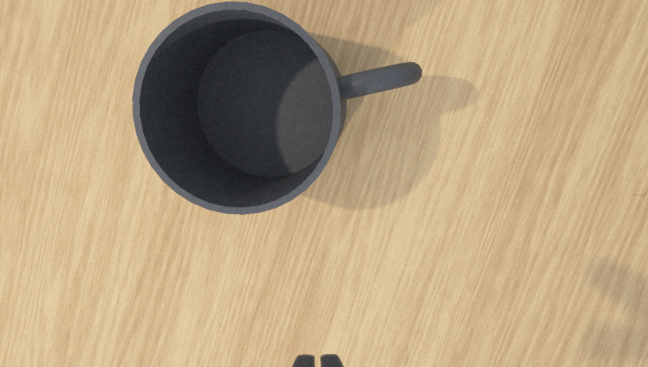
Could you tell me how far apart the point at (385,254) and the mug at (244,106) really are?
Best guess: 11.4 centimetres.
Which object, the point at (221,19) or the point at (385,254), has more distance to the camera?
The point at (385,254) lies farther out.
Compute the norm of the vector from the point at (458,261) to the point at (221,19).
Straight line: 18.0 centimetres.
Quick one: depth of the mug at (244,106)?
28.9 centimetres or so.
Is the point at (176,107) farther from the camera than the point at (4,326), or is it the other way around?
The point at (4,326).
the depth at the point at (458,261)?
About 30.0 centimetres from the camera.
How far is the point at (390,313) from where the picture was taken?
I'd say 30.9 centimetres.
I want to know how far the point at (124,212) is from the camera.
The depth is 30.9 centimetres.
